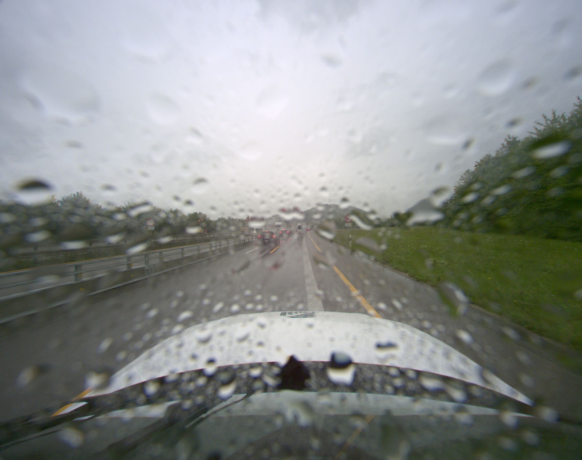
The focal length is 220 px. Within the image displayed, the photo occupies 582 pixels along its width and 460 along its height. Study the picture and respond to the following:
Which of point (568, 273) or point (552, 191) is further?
point (552, 191)

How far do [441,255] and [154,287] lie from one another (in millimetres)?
13735

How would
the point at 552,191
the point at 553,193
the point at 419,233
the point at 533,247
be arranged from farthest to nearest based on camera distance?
the point at 419,233 > the point at 552,191 > the point at 553,193 > the point at 533,247

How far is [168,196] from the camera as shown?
67.8 feet

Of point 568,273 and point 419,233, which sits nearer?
point 568,273

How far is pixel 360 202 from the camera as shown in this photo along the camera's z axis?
65.7 ft

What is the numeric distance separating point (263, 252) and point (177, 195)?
33.2 ft

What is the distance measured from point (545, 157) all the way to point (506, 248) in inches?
712

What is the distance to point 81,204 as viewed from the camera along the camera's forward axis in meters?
38.1

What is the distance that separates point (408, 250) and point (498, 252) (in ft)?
15.0

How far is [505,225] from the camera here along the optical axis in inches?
1025

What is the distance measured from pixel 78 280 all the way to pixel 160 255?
3.02 m

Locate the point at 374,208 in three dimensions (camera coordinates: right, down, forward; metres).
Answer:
(7.20, -1.77, 19.76)

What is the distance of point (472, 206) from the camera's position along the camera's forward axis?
105ft

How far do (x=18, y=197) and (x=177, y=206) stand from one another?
29664mm

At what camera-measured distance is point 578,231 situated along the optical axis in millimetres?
15734

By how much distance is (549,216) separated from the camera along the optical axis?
1766cm

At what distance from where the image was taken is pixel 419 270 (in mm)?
7321

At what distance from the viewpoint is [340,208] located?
20.5 m

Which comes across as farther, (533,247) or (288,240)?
(288,240)

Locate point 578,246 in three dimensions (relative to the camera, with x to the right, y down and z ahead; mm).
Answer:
(16549, 1011, 12700)

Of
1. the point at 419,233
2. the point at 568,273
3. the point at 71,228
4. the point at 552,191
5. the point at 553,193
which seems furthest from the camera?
the point at 71,228

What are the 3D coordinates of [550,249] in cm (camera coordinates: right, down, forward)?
(1468, 117, 1251)
